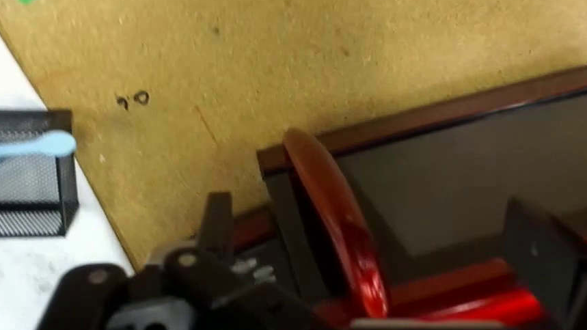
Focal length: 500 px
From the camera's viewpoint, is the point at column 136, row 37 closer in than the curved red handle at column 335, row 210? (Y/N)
N
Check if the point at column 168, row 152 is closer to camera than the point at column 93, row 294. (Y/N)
N
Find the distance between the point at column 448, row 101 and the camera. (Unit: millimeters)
497 millimeters
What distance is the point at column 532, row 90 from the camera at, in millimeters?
473 millimeters
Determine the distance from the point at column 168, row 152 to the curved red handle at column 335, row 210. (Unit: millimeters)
236 millimeters
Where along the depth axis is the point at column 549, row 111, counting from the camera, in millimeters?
445 millimeters
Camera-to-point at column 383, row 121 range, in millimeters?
483 millimeters
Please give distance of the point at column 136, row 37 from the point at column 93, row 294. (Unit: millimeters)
380 millimeters
